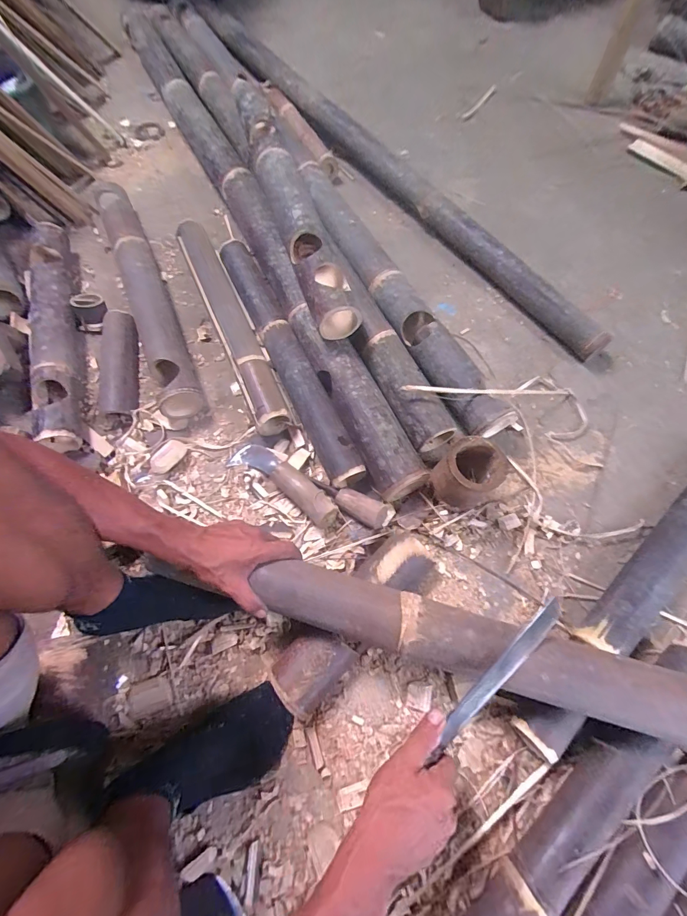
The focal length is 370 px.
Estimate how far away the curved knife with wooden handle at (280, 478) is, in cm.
63.1
